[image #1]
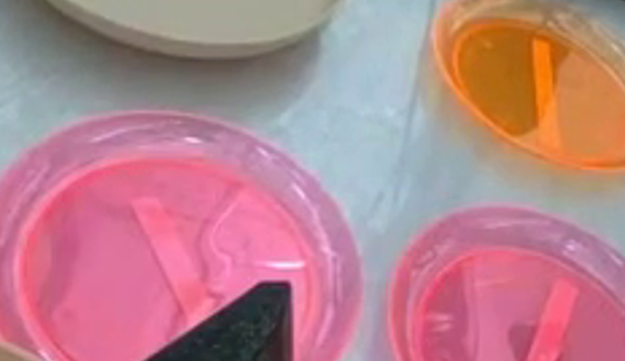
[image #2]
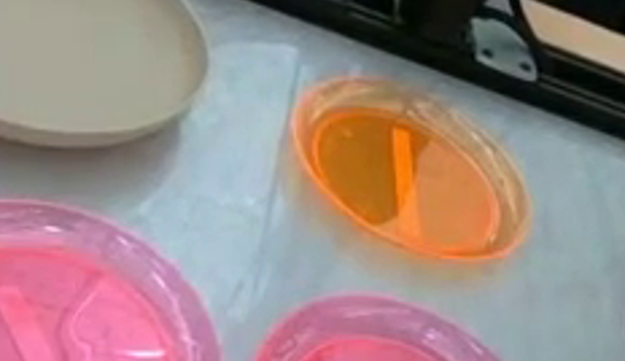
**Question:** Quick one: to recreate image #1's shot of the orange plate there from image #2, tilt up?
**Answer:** no

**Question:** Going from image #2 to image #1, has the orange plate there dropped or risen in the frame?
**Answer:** risen

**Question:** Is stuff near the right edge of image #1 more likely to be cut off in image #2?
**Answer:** no

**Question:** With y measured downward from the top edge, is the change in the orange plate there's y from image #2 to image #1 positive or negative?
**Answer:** negative

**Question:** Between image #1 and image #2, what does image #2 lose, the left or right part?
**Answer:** left

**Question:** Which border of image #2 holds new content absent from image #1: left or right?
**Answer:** right

